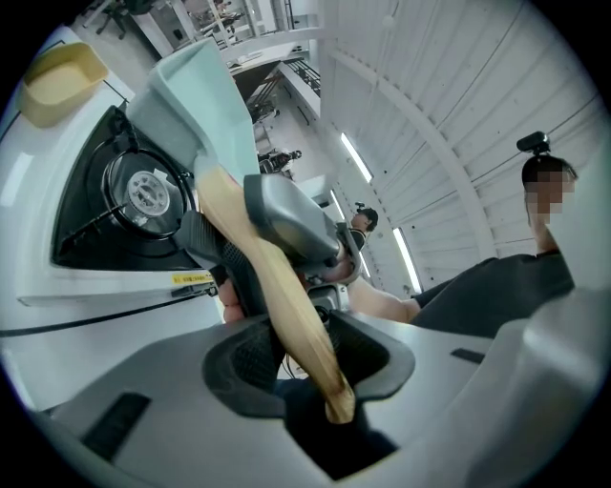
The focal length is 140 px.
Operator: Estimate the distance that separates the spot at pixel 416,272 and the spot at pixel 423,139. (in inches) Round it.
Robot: Somewhere around 80 inches.
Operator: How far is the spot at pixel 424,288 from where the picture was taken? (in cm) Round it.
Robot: Around 241 centimetres.
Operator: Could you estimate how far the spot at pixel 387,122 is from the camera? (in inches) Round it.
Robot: That's 68 inches.
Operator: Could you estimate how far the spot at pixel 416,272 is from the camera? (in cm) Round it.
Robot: It's about 210 centimetres away.
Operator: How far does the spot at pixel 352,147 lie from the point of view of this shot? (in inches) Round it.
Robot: It's 94 inches away.
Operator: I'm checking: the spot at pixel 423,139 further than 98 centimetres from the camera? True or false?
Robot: True.
